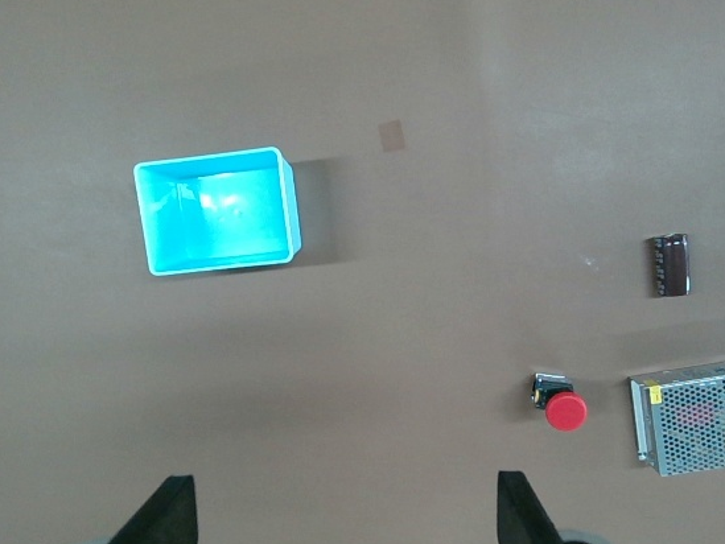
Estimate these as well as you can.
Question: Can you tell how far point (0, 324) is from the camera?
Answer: 609 millimetres

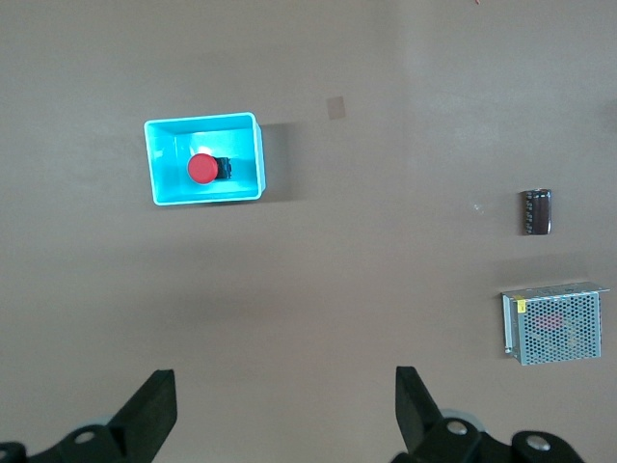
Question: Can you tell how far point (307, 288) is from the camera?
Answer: 572 millimetres

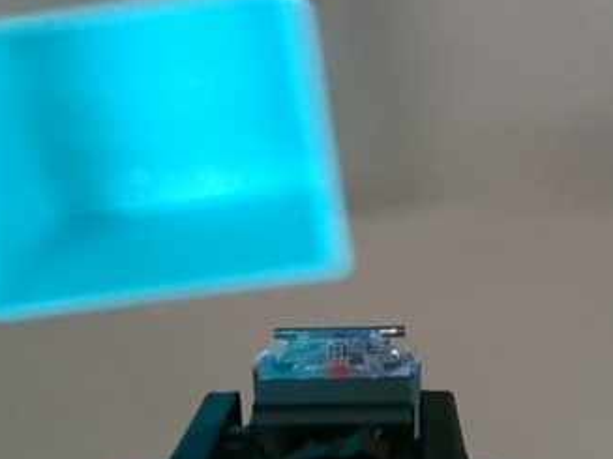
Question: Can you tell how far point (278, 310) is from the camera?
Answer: 368 millimetres

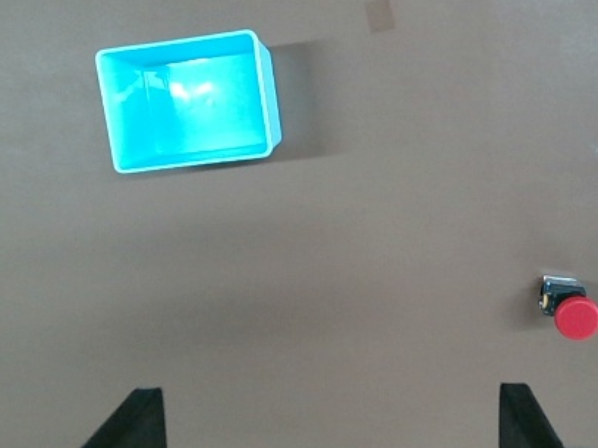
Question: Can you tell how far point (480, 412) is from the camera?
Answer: 578 millimetres

